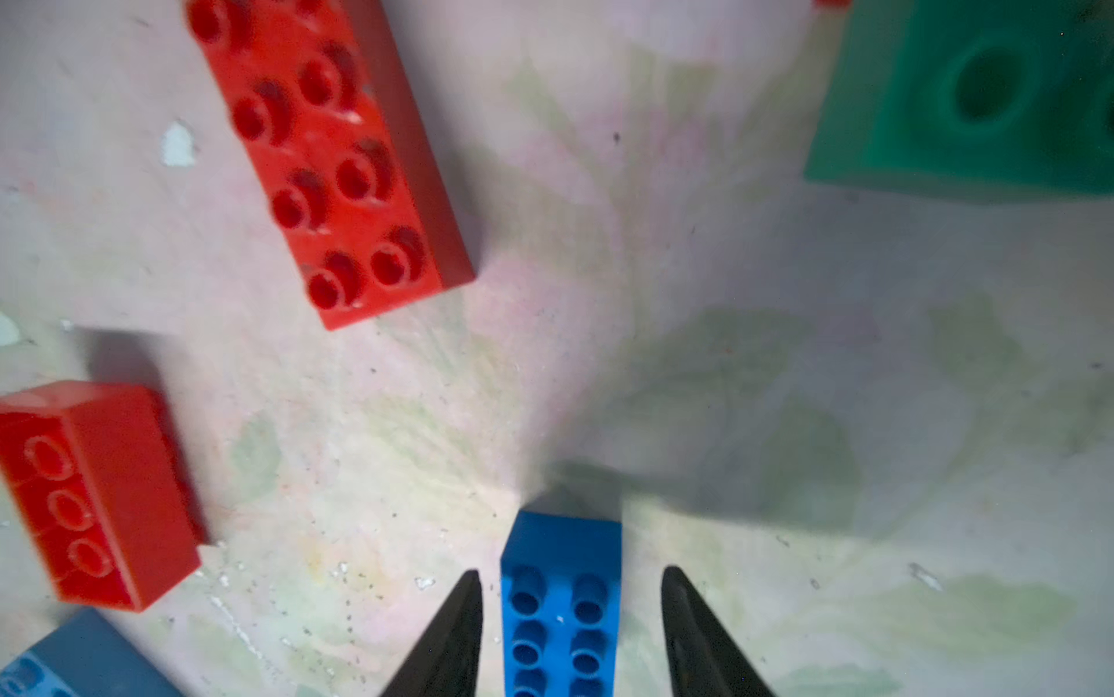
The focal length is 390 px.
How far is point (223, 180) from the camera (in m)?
0.10
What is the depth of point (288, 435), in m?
0.12
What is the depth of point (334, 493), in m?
0.13
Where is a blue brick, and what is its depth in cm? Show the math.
Pixel: (560, 603)
Edges: (502, 603), (620, 603)
Size in pixels = 620 - 502 = 118 px
Actual size ≈ 3.0 cm
Distance = focal length × actual size / size in pixels = 390 × 3.0 / 118 = 9.9 cm
